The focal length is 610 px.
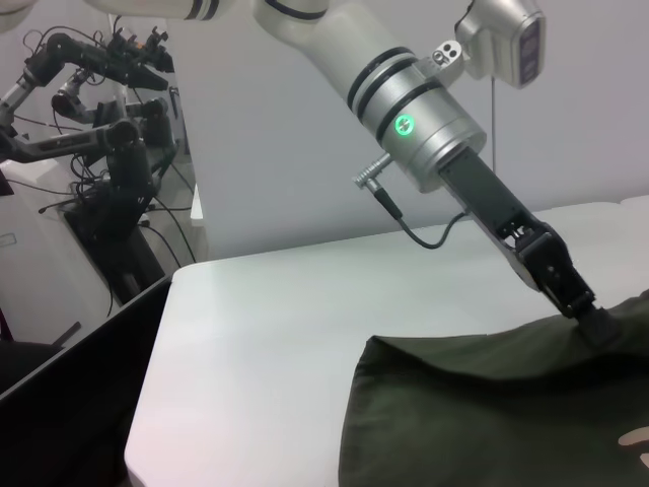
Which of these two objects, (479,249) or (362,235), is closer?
(479,249)

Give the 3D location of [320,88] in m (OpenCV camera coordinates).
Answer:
(-0.012, -0.196, 0.769)

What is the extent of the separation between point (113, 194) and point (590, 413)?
1455 mm

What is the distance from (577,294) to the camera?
0.450m

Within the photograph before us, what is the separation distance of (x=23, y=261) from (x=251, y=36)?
133.0 cm

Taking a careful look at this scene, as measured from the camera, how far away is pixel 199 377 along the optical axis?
0.531 meters

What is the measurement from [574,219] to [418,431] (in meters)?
0.472

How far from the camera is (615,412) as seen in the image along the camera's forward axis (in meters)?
0.413

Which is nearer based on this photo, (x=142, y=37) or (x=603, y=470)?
(x=603, y=470)

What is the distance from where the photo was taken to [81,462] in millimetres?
638

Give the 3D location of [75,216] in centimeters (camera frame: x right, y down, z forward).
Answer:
(-71.8, -8.3, 174.5)

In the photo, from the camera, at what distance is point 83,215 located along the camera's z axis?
174.3 centimetres

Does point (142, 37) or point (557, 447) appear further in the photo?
point (142, 37)

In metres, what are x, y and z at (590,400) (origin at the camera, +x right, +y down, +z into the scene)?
(0.180, 0.107, 0.429)

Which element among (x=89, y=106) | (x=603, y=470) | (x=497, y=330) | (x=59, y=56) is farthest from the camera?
(x=89, y=106)

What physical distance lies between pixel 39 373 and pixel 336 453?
0.322 m

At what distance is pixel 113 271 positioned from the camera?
185.2cm

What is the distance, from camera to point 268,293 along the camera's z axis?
2.244ft

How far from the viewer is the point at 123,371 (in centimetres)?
69.1

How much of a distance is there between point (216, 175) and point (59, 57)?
34.02 inches

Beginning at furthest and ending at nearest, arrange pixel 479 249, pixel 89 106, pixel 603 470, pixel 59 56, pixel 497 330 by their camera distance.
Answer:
1. pixel 89 106
2. pixel 59 56
3. pixel 479 249
4. pixel 497 330
5. pixel 603 470

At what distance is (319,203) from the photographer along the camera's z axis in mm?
825

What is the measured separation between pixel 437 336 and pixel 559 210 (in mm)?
380
